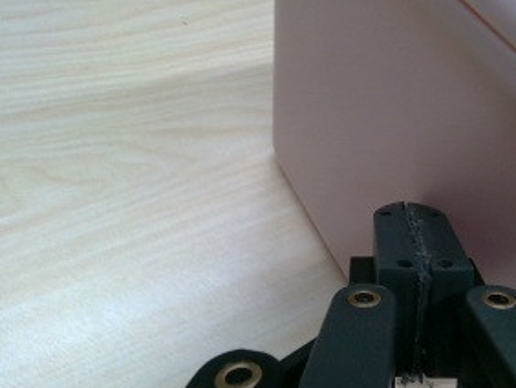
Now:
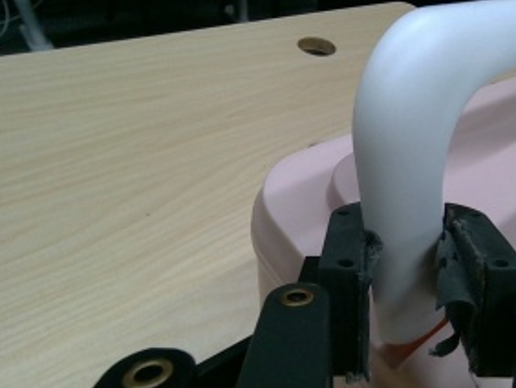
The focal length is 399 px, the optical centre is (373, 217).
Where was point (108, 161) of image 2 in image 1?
out of view
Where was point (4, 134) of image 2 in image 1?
out of view
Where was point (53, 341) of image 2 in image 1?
[62, 112]
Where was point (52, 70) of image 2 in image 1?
out of view
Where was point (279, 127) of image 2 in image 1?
out of view
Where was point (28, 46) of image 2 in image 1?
out of view
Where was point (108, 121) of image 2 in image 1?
out of view
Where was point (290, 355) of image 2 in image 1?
on the gripper
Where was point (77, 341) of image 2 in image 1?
[87, 117]
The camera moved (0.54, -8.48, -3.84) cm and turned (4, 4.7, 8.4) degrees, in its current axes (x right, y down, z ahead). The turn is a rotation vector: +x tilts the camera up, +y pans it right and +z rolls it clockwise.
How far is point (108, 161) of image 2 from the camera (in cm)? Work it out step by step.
Same point in image 1: out of view, so can't triangulate
Estimated depth ≈ 31.6 cm
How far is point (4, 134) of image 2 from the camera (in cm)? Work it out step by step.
Same point in image 1: out of view, so can't triangulate
Estimated depth ≈ 31.3 cm
